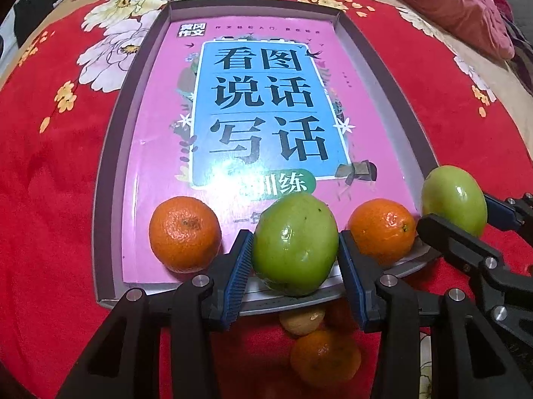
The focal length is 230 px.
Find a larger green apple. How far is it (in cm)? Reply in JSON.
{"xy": [294, 249], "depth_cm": 9.8}
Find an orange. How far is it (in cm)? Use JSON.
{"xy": [185, 235], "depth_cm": 9.7}
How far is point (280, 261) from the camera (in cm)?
9.7
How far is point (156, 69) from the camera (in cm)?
17.3
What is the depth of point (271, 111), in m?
0.177
